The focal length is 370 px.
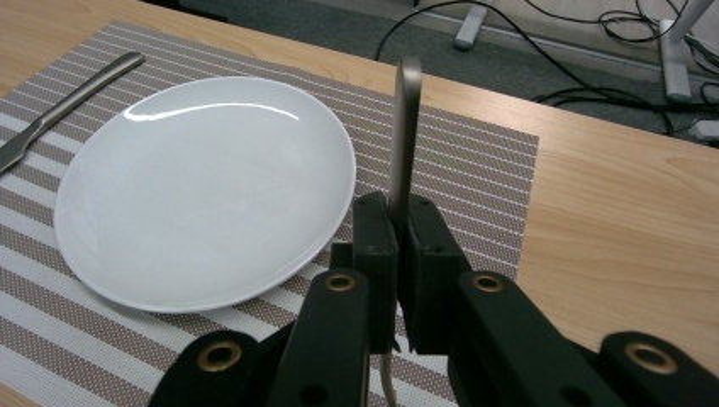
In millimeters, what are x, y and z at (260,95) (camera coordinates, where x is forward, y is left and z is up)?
(311, 83, 91)

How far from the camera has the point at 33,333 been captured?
0.213 m

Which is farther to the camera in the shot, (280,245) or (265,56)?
(265,56)

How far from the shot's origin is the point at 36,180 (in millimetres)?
274

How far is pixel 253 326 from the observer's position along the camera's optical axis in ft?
0.710

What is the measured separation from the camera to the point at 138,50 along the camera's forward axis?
0.367 m

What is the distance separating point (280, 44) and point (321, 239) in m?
0.243

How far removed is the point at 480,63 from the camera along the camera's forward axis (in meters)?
1.373

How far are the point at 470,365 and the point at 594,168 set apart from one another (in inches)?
10.93

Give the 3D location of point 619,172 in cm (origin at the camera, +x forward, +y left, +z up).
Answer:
(28.6, -20.4, 2.4)

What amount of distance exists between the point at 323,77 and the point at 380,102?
6.3 centimetres

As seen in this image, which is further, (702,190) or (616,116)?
(616,116)

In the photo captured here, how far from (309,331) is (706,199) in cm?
34.1

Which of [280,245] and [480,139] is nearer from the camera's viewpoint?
[280,245]

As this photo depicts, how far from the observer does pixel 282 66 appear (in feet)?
1.158

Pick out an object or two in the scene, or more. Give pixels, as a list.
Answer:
- slim metal utensil (404, 128)

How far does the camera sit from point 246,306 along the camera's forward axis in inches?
8.78

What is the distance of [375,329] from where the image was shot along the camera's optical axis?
81 mm
